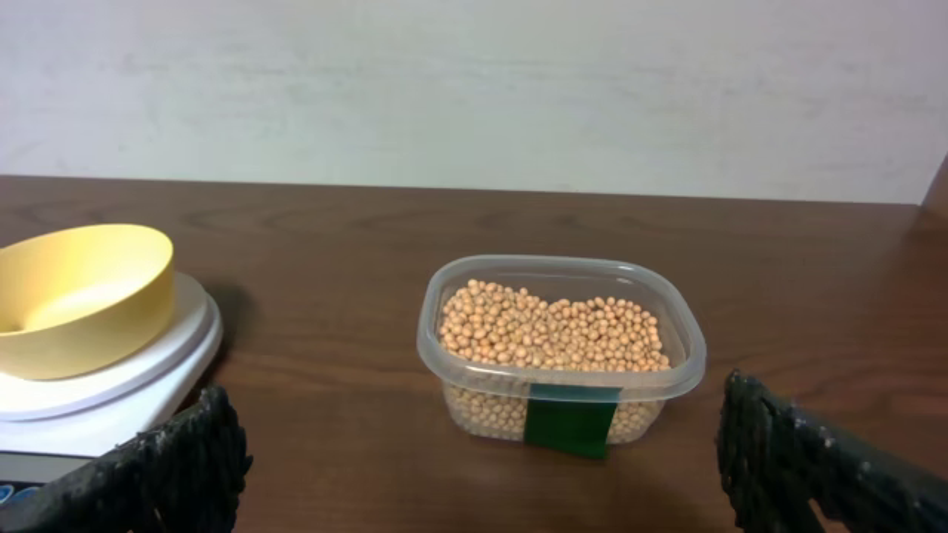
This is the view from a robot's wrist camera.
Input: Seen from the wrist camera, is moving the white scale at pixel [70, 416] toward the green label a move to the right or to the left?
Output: right
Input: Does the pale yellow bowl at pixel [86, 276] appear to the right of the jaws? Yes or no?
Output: No
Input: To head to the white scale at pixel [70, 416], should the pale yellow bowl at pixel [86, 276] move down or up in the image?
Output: down
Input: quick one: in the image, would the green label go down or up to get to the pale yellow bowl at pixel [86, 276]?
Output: up
